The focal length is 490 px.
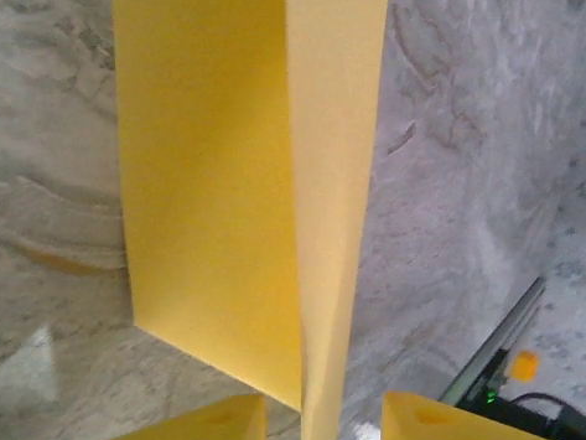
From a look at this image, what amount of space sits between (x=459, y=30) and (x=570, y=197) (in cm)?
52.9

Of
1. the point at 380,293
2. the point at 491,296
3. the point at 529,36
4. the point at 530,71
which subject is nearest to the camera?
the point at 380,293

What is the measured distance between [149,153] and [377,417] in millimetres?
211

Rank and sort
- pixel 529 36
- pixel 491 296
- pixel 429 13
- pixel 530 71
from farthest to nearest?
pixel 491 296, pixel 530 71, pixel 529 36, pixel 429 13

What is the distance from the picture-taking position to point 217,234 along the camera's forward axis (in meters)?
0.092

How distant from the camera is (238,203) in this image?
8.8 cm

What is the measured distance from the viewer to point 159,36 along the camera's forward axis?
8.6 centimetres

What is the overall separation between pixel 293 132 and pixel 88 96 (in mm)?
38

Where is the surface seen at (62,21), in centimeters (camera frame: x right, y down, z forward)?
(-3.7, -3.2, 8.1)

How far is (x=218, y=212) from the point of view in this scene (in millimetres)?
90

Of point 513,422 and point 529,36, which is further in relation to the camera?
point 513,422

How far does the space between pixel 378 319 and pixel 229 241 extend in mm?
144

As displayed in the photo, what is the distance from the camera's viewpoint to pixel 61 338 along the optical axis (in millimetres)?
95

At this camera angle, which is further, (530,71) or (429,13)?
(530,71)

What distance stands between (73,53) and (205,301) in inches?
1.97

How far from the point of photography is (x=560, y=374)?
27.32 inches

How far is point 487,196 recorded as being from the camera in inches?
12.36

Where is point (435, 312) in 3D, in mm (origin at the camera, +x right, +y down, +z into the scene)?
(86, 56, 288)

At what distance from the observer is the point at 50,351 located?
94 mm

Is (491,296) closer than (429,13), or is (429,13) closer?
(429,13)

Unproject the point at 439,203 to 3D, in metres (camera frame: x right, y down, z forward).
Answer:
(0.074, -0.008, 0.243)

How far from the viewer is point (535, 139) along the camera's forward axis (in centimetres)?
38.9

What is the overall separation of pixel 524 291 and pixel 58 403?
55.1cm
